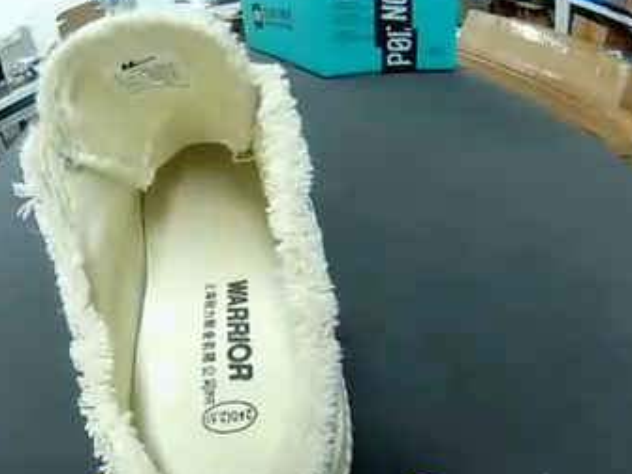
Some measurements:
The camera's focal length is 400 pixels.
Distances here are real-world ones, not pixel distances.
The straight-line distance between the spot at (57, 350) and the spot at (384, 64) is 50 cm.
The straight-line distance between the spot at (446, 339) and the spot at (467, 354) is 1 cm.
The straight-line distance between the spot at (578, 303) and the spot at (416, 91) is 34 cm.
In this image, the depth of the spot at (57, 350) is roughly 16 cm.
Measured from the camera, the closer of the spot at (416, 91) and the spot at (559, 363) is the spot at (559, 363).
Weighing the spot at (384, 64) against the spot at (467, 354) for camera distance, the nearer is the spot at (467, 354).
